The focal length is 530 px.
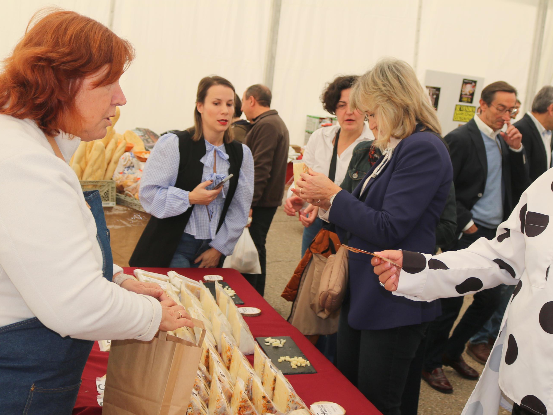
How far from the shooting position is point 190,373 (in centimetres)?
126

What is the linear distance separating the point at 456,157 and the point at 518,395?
2101 millimetres

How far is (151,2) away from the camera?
263 inches

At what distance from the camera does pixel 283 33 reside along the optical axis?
7.22 m

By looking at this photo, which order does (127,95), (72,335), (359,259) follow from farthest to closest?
(127,95), (359,259), (72,335)

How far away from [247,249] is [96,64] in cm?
209

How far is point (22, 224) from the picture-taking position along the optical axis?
0.98 m

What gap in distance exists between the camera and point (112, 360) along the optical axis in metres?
1.36

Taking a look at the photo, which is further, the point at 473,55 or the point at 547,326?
the point at 473,55

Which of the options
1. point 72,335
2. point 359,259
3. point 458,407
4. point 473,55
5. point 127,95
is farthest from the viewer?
point 473,55

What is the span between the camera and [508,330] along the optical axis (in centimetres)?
144

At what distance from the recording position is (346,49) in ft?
24.6

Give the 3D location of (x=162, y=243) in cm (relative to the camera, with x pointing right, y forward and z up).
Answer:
(-55, 264, -17)

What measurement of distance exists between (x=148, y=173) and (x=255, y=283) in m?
1.41

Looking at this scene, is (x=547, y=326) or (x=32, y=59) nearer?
(x=32, y=59)

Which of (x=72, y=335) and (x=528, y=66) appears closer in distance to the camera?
(x=72, y=335)

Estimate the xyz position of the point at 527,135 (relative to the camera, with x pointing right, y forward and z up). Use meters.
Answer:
(1.84, 3.73, 0.53)

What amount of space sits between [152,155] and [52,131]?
4.80 feet

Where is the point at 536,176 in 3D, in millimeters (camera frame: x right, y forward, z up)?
(1907, 3748, 228)

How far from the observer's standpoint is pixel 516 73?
27.1ft

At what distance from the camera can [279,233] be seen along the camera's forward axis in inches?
254

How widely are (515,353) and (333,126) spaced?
2.47m

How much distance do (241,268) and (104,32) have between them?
84.5 inches
